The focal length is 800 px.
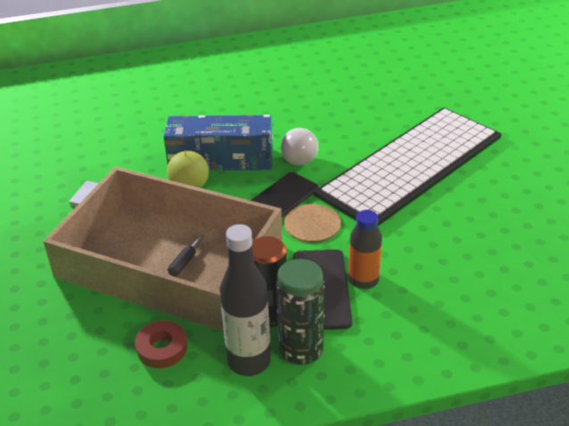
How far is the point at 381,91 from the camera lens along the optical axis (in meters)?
1.618

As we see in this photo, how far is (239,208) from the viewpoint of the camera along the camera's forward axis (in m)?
1.251

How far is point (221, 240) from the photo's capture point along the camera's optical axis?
128.1 centimetres

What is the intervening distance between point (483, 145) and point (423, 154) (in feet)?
0.372

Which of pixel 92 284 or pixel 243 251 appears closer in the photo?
pixel 243 251

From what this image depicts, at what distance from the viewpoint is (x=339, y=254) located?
1.242m

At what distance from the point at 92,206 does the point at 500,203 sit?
66.9 centimetres

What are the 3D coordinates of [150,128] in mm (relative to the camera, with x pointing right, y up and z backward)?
(-258, 164, -1540)

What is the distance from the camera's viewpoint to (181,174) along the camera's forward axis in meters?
1.340

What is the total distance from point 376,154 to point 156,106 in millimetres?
468

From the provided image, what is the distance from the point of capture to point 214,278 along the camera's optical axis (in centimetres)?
121.5

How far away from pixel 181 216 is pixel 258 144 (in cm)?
19.0

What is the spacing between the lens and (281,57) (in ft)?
5.703

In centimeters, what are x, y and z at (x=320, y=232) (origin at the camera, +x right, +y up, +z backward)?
(5.8, -3.2, -128.7)

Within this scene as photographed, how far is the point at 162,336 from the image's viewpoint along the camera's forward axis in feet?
3.681

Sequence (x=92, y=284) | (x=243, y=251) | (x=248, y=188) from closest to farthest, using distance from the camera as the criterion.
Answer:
(x=243, y=251), (x=92, y=284), (x=248, y=188)

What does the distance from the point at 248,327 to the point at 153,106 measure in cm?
72.4

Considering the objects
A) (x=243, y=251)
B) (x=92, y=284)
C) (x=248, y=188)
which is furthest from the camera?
(x=248, y=188)

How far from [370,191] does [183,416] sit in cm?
51.6

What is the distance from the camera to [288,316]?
40.34 inches

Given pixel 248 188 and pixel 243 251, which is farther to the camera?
pixel 248 188

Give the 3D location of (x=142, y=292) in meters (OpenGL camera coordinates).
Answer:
(-0.206, -0.116, -1.157)

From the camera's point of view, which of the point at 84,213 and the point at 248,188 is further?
the point at 248,188
